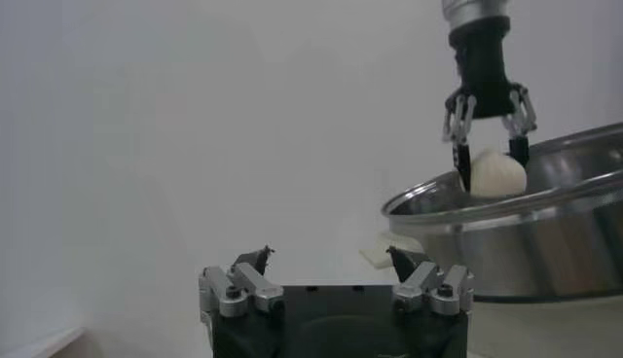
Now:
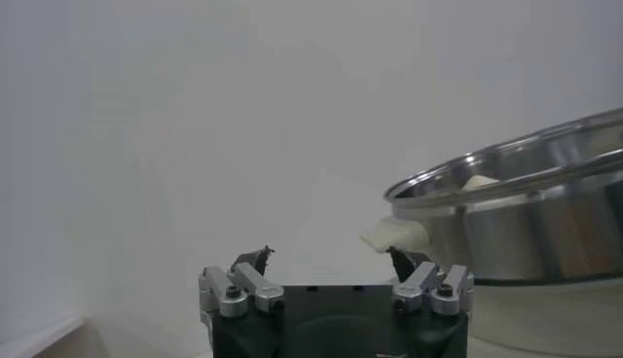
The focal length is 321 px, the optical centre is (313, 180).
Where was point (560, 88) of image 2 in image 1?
[555, 99]
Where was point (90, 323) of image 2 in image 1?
[89, 333]
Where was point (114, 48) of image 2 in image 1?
[116, 60]
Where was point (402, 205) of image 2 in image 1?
[399, 221]
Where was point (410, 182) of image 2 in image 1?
[406, 195]
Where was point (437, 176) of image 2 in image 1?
[433, 189]
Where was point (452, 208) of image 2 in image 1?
[447, 226]
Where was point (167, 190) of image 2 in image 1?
[168, 200]
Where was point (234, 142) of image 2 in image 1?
[234, 153]
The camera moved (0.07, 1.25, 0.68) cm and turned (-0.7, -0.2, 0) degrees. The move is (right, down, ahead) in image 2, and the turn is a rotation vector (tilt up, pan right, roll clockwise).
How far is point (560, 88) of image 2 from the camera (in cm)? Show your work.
Same point in image 1: (555, 99)
Lens distortion: small
Without the rotation = (555, 99) rotated by (0.7, 0.2, 0) degrees = (558, 95)
Parallax in y = 95 - 88 = 7 px, too small to triangulate
Depth by eye ≈ 66.6 cm
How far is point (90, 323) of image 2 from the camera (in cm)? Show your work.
Same point in image 1: (89, 333)
Lens distortion: small
Without the rotation = (89, 333) rotated by (0.7, 0.2, 0) degrees = (92, 328)
Parallax in y = 328 - 323 = 5 px, too small to triangulate
Depth by eye ≈ 64.1 cm
